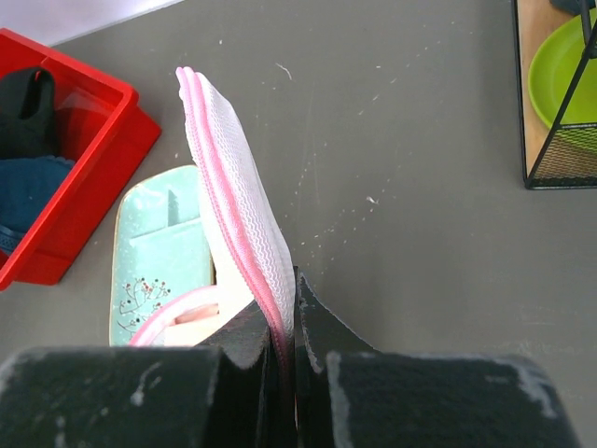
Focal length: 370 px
depth to pixel (110,194) = 486mm
pixel (60,192) depth = 424mm
pixel (202,35)/pixel (558,124) farther from lens = Pixel (202,35)
closest to lens, pixel (147,300) or pixel (275,38) = Pixel (147,300)
point-to-point distance pixel (558,124)–pixel (110,194) = 490mm
